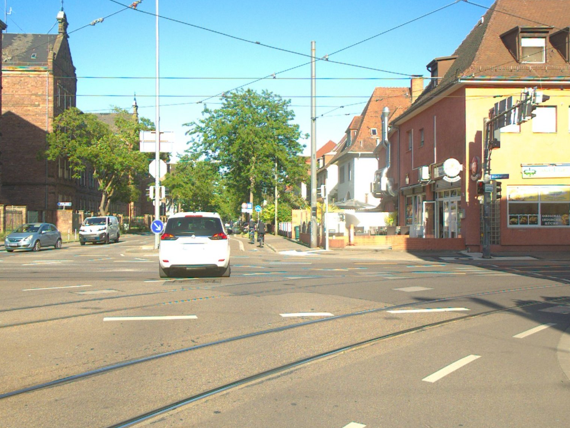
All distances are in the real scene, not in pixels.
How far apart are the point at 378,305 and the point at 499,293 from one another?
3955mm

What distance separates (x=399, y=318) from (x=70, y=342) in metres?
4.92

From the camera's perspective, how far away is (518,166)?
1106 inches

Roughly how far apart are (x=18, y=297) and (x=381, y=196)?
35.9 meters

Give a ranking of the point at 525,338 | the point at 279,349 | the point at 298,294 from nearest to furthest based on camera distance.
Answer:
the point at 279,349, the point at 525,338, the point at 298,294

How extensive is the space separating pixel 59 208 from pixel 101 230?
97.8 feet

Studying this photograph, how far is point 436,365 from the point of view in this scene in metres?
6.48

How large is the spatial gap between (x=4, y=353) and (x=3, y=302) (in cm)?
427

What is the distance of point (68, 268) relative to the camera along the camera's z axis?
19.2 m

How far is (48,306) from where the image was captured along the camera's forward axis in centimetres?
1042

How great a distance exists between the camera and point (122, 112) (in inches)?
2672

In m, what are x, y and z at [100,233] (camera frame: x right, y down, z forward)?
(-12.62, 1.27, 40.98)

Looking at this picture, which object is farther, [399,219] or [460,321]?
[399,219]

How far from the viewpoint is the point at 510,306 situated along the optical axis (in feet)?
36.2

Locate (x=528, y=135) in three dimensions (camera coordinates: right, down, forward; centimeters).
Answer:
(1115, -342, 2815)

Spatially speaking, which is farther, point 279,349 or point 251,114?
point 251,114

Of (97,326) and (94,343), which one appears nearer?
(94,343)

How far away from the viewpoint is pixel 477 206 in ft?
90.4

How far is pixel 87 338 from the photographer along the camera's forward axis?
25.4 feet

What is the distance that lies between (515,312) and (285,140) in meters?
58.1

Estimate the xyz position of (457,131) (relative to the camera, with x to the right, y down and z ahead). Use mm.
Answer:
(8222, -3746, 29147)

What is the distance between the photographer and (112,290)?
1276cm

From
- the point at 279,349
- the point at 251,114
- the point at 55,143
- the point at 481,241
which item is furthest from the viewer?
the point at 251,114
